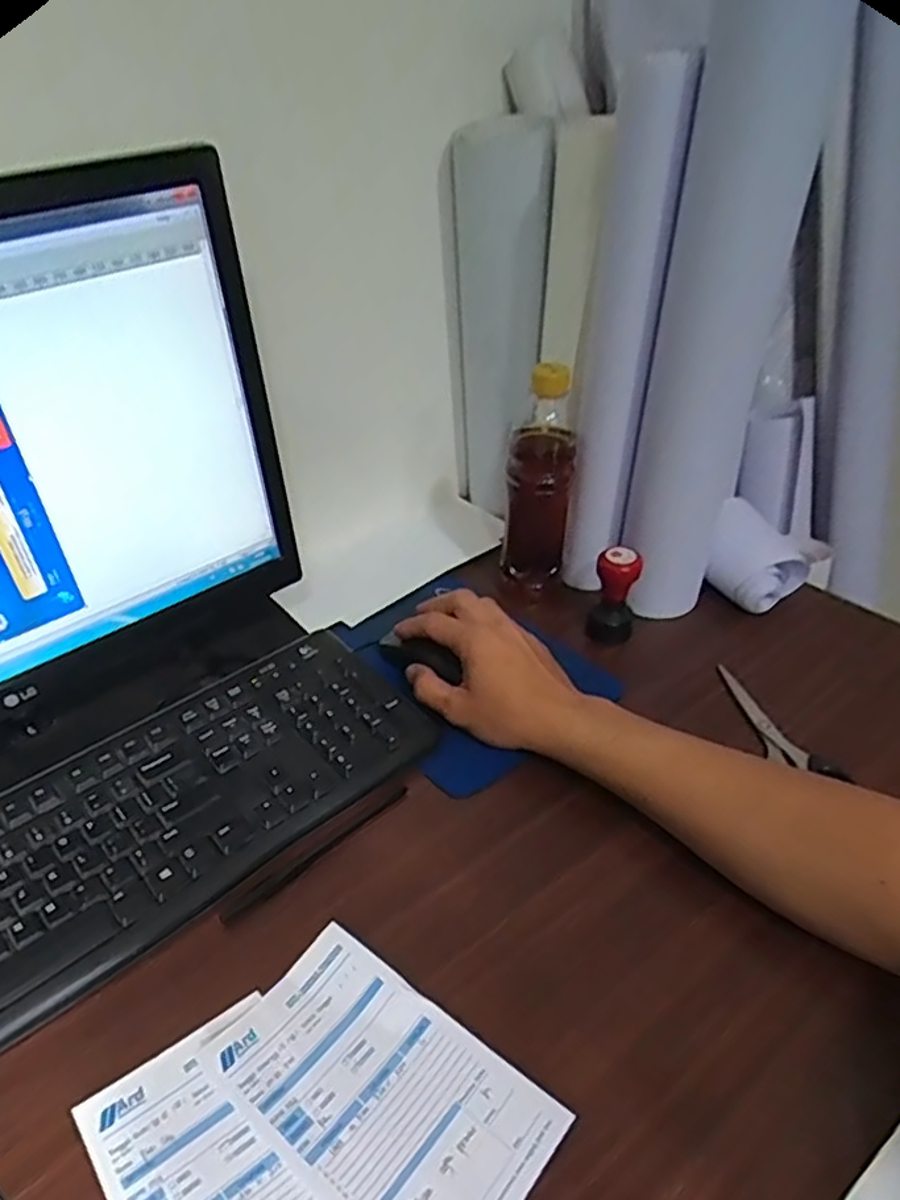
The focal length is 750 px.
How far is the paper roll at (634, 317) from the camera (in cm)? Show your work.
Opposite edges: (664, 51), (571, 585)
Real size ≈ 41.0 cm
Size in pixels = √((664 - 571)² + (585 - 51)²) = 542 px
Depth = focal length · real size / size in pixels = 750 · 41.0 / 542 = 56.7 cm
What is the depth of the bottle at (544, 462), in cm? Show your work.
Opposite edges: (554, 362), (526, 588)
Real size ≈ 18.8 cm
Size in pixels = √((554 - 526)² + (588 - 362)²) = 228 px
Depth = focal length · real size / size in pixels = 750 · 18.8 / 228 = 61.8 cm
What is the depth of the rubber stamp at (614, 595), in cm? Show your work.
Opposite edges: (623, 547), (606, 646)
Real size ≈ 8.0 cm
Size in pixels = √((623 - 606)² + (646 - 547)²) = 100 px
Depth = focal length · real size / size in pixels = 750 · 8.0 / 100 = 60.0 cm
